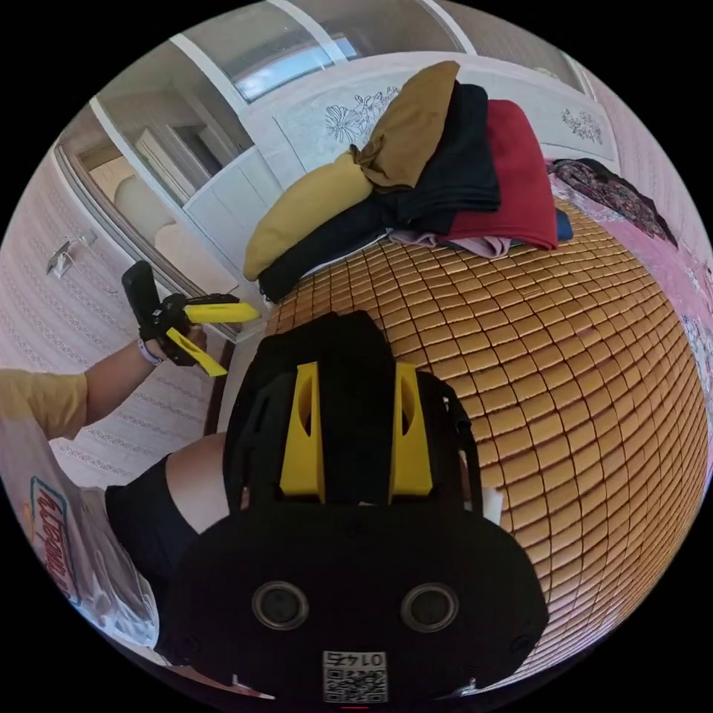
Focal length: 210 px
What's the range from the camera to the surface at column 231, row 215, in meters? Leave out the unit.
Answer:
0.710
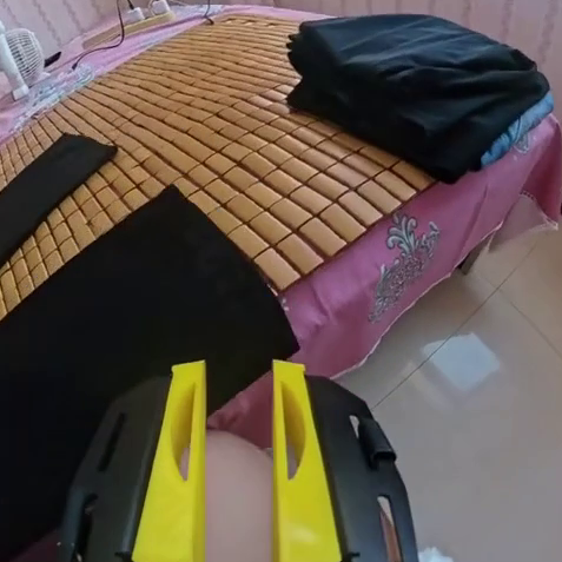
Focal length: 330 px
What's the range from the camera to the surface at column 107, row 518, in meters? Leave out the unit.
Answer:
0.050
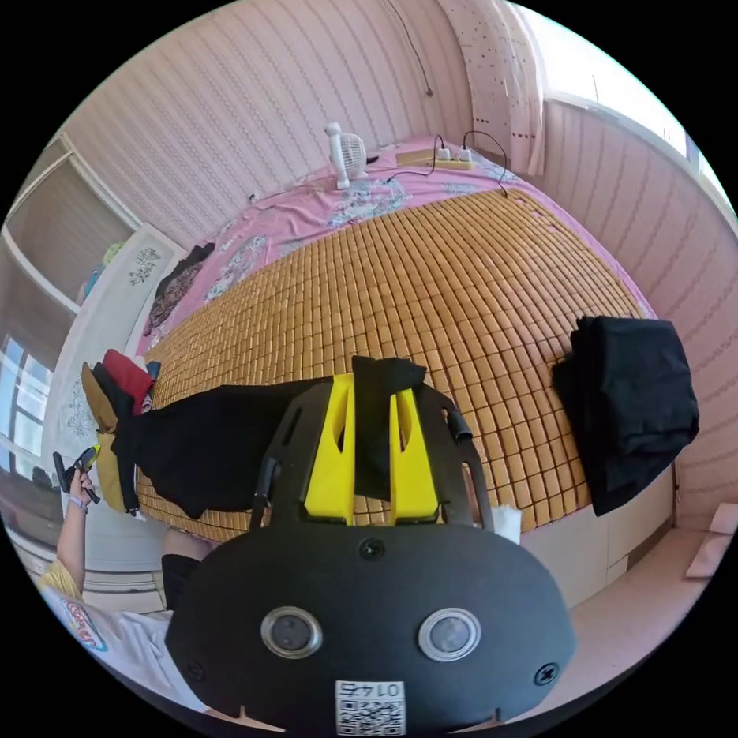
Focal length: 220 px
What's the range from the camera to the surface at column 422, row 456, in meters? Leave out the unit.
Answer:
0.071
